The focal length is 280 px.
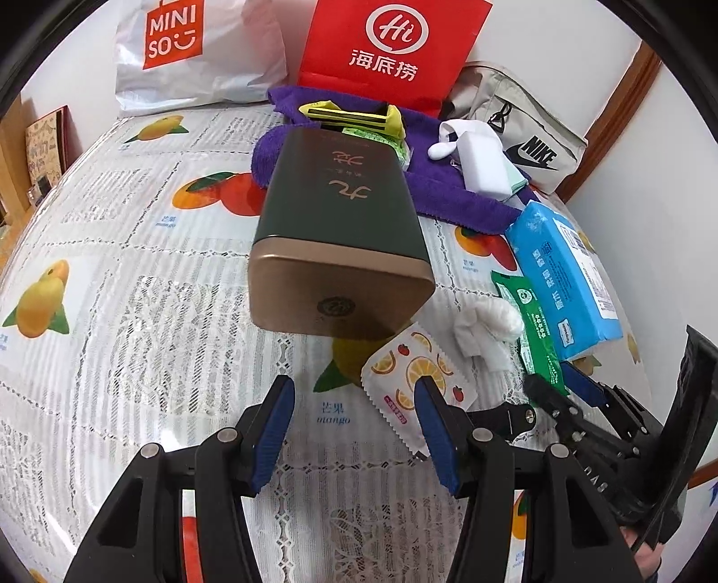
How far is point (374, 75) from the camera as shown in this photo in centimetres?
28.5

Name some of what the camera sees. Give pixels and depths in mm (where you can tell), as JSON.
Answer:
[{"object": "white Miniso bag", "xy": [188, 49]}, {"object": "purple towel", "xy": [448, 197], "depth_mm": 216}, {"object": "small fruit-patterned sachet", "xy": [413, 376]}, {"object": "dark green tin", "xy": [340, 233], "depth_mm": 109}, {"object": "red paper bag", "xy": [390, 45]}]

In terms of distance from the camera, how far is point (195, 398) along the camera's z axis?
0.115m

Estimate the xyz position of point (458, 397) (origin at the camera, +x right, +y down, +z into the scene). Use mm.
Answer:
(64, 53, 157)

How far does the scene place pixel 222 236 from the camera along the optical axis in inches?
6.51

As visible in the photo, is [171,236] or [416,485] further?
[171,236]

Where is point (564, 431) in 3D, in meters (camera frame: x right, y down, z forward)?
(0.132, 0.075, 0.123)

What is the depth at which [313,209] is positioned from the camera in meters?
0.112

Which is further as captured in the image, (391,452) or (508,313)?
(508,313)

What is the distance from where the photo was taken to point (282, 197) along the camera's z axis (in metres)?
0.111

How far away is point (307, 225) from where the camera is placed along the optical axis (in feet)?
0.348

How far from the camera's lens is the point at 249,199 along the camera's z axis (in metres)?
0.187

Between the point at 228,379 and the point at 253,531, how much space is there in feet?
0.255

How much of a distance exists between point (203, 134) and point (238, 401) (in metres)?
0.276

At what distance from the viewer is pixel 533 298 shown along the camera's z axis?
22.7cm

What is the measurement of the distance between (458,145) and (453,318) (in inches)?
9.02

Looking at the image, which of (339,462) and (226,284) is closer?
(339,462)

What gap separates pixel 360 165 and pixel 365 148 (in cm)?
2.6
